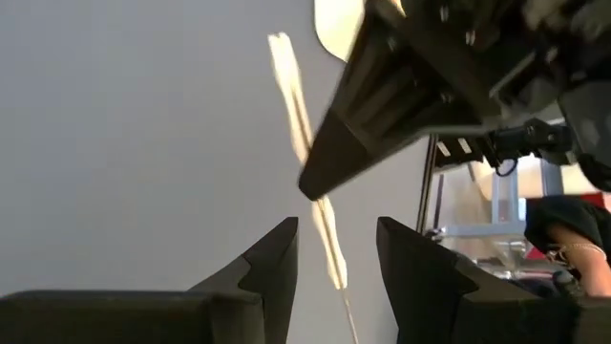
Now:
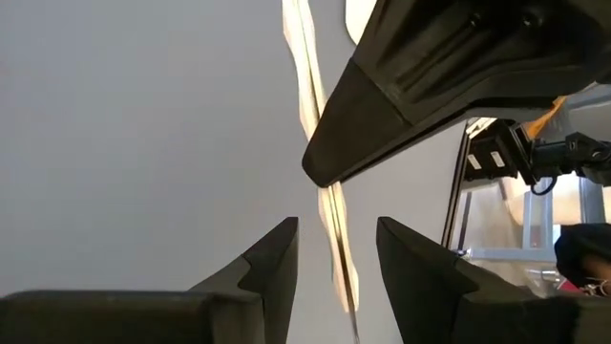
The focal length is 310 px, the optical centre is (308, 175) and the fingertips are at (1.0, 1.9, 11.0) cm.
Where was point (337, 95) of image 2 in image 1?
[321, 136]
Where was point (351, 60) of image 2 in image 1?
[330, 111]
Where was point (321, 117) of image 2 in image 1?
[310, 148]
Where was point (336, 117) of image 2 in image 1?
[321, 152]
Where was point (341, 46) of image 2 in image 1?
[318, 60]
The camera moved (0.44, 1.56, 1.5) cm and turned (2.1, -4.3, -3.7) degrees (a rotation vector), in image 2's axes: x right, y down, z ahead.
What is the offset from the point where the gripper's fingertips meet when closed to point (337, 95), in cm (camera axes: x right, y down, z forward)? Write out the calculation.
Match in image 1: (321, 136)
Lens distortion: small
With the camera's turn undone = (321, 136) rotated by (-2.1, 4.3, 3.7) degrees = (346, 149)
Parallax in y = 149 − 95 = 54 px
Pixels from centre = 149 − 175 = -26 px
Depth = (focal length × move down − pixels from centre × move ahead) ÷ parallax = (310 × 1.56 − (-26) × 1.5) ÷ 54 = (483.6 − (-39)) ÷ 54 = 522.6 ÷ 54 = 9.7 cm
Right of the camera = (x − centre x) × depth ÷ focal length = (337 − 308) × 9.7 ÷ 310 = 0.9 cm
Down from the camera = (y − centre y) × depth ÷ focal length = (95 − 175) × 9.7 ÷ 310 = -2.5 cm
Offset = (right, down, depth) − fingertips = (0.9, -2.5, 9.7) − (1.0, 1.9, 11.0) = (-0.1, -4.4, -1.3) cm
Between the fingers? no
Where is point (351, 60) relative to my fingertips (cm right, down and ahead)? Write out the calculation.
Match in image 1: (330, 111)
Lens distortion: small
With the camera's turn undone = (330, 111) rotated by (-2.1, 4.3, 3.7) degrees = (357, 125)
Parallax in y = 125 − 60 = 65 px
Pixels from centre = 125 − 175 = -50 px
Depth = (focal length × move down − pixels from centre × move ahead) ÷ parallax = (310 × 1.56 − (-50) × 1.5) ÷ 65 = (483.6 − (-75)) ÷ 65 = 558.6 ÷ 65 = 8.6 cm
Right of the camera = (x − centre x) × depth ÷ focal length = (351 − 308) × 8.6 ÷ 310 = 1.2 cm
Down from the camera = (y − centre y) × depth ÷ focal length = (60 − 175) × 8.6 ÷ 310 = -3.2 cm
Offset = (right, down, depth) − fingertips = (1.2, -3.2, 8.6) − (1.0, 1.9, 11.0) = (0.2, -5.1, -2.4) cm
Between the fingers? no
